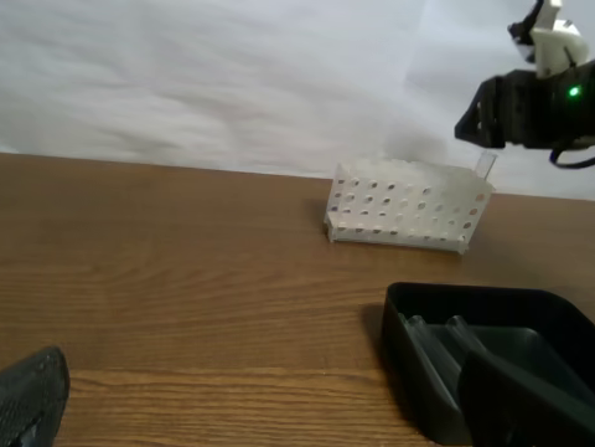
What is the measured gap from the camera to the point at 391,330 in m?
0.345

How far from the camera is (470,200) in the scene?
0.506 metres

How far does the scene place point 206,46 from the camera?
1.735 feet

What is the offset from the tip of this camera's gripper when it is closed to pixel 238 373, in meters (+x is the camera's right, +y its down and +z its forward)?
(-0.037, 0.078, 0.206)

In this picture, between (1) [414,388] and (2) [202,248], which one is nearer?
(1) [414,388]

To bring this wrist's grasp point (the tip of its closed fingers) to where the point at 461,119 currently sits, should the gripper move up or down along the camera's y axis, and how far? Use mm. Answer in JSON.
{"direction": "up", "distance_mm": 149}

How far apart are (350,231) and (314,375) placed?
0.220 metres

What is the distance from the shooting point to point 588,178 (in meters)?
0.762

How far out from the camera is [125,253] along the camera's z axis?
401 mm

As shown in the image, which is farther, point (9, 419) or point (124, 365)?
point (124, 365)

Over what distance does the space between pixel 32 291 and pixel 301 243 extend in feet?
0.923

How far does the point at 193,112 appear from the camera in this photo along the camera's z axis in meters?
0.573

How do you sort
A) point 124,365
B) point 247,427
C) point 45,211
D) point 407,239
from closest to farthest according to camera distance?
point 247,427, point 124,365, point 45,211, point 407,239

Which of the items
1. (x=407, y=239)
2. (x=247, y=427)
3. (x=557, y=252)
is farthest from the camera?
(x=557, y=252)

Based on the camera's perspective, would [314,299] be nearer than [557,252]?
Yes

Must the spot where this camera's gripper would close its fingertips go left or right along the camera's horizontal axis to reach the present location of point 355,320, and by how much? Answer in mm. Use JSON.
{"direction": "right", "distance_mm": 62}

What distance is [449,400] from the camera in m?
0.275

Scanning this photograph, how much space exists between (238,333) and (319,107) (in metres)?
0.384

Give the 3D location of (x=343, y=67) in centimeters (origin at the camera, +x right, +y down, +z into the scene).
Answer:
(6.5, -22.2, 58.0)

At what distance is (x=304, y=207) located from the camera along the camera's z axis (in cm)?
56.1

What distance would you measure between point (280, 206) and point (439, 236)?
0.208 metres

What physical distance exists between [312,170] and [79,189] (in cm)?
34.8

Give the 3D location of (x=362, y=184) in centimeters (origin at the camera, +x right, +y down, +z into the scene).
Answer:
(7.4, -4.5, 46.9)

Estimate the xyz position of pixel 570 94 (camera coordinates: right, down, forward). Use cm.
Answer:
(22.7, -10.7, 35.4)

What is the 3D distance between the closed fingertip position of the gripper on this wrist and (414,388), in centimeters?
24.8

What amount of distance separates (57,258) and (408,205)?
0.392 metres

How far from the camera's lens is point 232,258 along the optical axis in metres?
0.428
